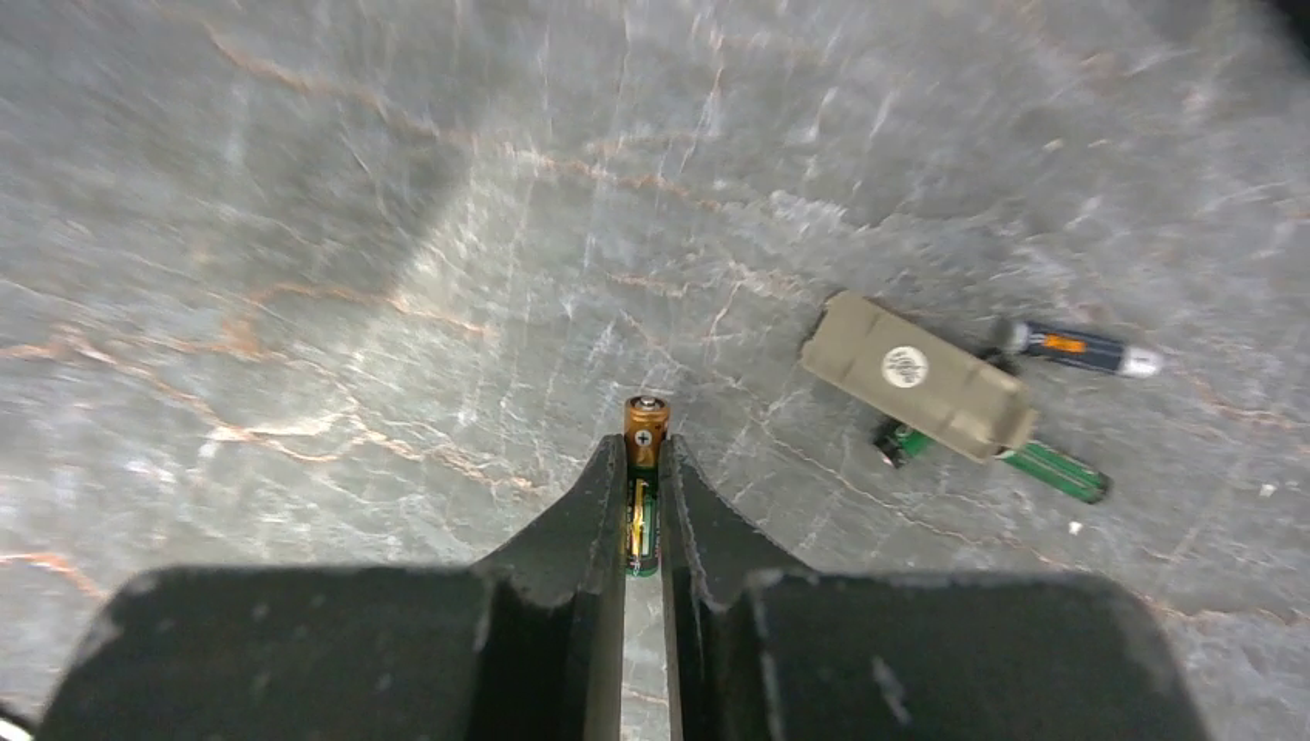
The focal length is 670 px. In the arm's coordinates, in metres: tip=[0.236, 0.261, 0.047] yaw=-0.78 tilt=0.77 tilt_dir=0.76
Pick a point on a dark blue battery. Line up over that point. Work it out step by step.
Dark blue battery: pixel (1075, 348)
Going straight down, the gripper lands at: (642, 416)
Error right in the image ≈ 0.115 m
Error up in the image ≈ 0.020 m
Image right, in the arm's axes = (cos(yaw), sin(yaw)) = (cos(-0.78), sin(-0.78)) = (0.711, -0.703)
Image up, in the arm's axes = (-sin(yaw), cos(yaw)) = (0.703, 0.711)
Move = error right × image right + error up × image up = 0.115 × (0.711, -0.703) + 0.020 × (0.703, 0.711) = (0.096, -0.067) m
Goal = tip + move = (0.236, 0.261) + (0.096, -0.067) = (0.332, 0.194) m
Length of the move = √(0.096² + (-0.067)²) = 0.117 m
Lined up to begin with (within 0.02 m)? 0.117 ≥ 0.02, so no
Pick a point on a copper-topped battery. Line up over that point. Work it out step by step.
Copper-topped battery: pixel (643, 409)
Going straight down, the gripper lands at: (642, 416)
Error right in the image ≈ -0.001 m
Error up in the image ≈ 0.009 m
Image right, in the arm's axes = (cos(yaw), sin(yaw)) = (cos(-0.78), sin(-0.78)) = (0.711, -0.703)
Image up, in the arm's axes = (-sin(yaw), cos(yaw)) = (0.703, 0.711)
Move = error right × image right + error up × image up = -0.001 × (0.711, -0.703) + 0.009 × (0.703, 0.711) = (0.006, 0.007) m
Goal = tip + move = (0.236, 0.261) + (0.006, 0.007) = (0.242, 0.268) m
Length of the move = √(0.006² + 0.007²) = 0.009 m
Lined up to begin with (within 0.02 m)? 0.009 < 0.02, so yes
